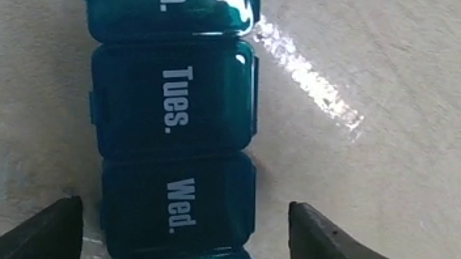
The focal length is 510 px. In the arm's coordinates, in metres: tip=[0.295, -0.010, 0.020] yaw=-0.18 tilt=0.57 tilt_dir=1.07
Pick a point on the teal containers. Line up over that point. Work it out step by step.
Teal containers: pixel (173, 106)
Going straight down, the gripper lands at: (183, 213)
Gap right in the image ≈ -0.005 m
Gap up in the image ≈ 0.037 m
Image right, in the arm's axes = (cos(yaw), sin(yaw)) = (cos(-0.18), sin(-0.18)) = (0.984, -0.179)
Image up, in the arm's axes = (-sin(yaw), cos(yaw)) = (0.179, 0.984)
Move = gap right × image right + gap up × image up = -0.005 × (0.984, -0.179) + 0.037 × (0.179, 0.984) = (0.002, 0.037) m
Target = tip + move = (0.295, -0.010) + (0.002, 0.037) = (0.297, 0.027) m
Length of the move = √(0.002² + 0.037²) = 0.037 m
Lined up before moving (within 0.02 m)? 0.037 ≥ 0.02, so no
